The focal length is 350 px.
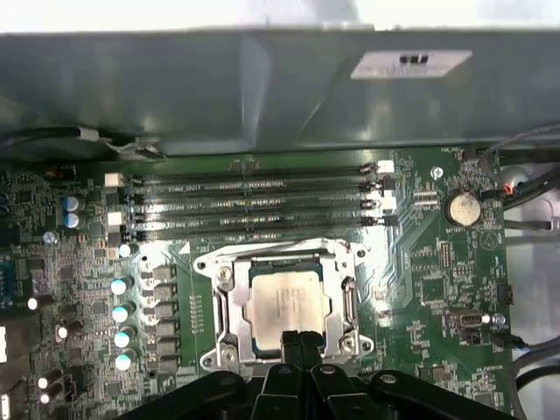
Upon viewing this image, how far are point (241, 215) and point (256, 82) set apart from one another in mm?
103

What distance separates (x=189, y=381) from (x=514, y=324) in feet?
0.707

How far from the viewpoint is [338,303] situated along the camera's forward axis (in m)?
0.201

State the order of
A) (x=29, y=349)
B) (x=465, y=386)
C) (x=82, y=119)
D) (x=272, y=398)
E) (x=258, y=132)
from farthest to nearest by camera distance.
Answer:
(x=465, y=386)
(x=29, y=349)
(x=258, y=132)
(x=82, y=119)
(x=272, y=398)

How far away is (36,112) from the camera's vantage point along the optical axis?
0.419ft

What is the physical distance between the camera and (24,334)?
17.7cm

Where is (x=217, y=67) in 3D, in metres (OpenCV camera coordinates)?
(-0.018, -0.043, 0.102)

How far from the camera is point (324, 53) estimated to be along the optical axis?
0.090 meters

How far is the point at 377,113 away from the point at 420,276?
0.115 metres

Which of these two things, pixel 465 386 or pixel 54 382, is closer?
pixel 54 382

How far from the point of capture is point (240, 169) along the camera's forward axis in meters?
0.202

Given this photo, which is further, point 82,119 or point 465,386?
point 465,386

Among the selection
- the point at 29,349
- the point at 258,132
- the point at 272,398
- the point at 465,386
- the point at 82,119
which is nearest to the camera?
the point at 272,398

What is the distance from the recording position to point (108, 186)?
183mm

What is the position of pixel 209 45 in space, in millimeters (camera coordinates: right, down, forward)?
(-18, -43, 89)

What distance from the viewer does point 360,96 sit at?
124mm

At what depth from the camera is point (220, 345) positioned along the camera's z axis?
0.195 metres

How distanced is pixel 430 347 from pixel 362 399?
144 mm

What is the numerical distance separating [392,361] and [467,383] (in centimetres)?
5.2

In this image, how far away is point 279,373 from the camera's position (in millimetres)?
111

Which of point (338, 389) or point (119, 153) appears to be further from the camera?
point (119, 153)

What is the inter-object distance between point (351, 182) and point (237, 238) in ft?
0.246

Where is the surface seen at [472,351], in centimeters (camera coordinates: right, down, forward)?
(12.2, 8.6, 21.6)
